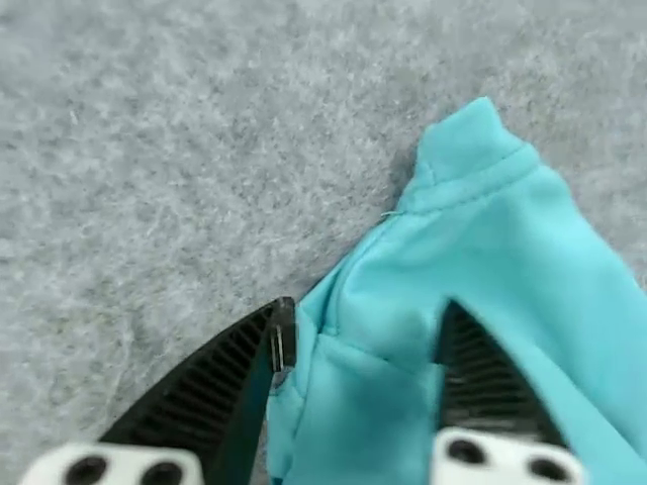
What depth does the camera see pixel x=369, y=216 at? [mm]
About 147 millimeters from the camera.
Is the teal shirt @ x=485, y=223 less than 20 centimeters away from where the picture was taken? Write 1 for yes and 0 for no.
1
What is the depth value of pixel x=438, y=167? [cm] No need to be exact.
That's 14 centimeters.
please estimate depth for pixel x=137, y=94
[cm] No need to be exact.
About 12 centimeters from the camera.
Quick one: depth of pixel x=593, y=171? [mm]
Somewhere near 165 millimeters.
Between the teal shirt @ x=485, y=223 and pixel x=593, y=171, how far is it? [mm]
It's about 62 millimeters.
